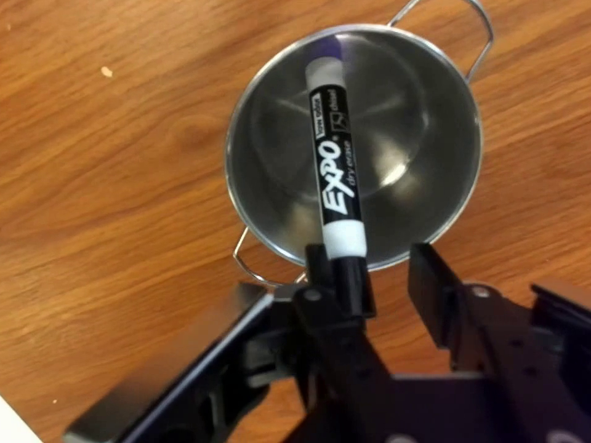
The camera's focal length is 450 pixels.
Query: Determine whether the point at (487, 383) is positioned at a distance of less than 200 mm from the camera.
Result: yes
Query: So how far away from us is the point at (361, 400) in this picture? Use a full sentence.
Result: The distance from the camera to the point at (361, 400) is 78 mm.
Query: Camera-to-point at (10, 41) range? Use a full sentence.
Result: The point at (10, 41) sits 214 mm from the camera.
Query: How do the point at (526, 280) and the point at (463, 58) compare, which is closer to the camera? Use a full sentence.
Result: Looking at the point at (526, 280) and the point at (463, 58), what sits nearer the lens is the point at (463, 58).
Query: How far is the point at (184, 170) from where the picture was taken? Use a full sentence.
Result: The distance between the lens and the point at (184, 170) is 237 mm.
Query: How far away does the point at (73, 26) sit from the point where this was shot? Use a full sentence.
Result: Measured from the camera, the point at (73, 26) is 211 mm away.
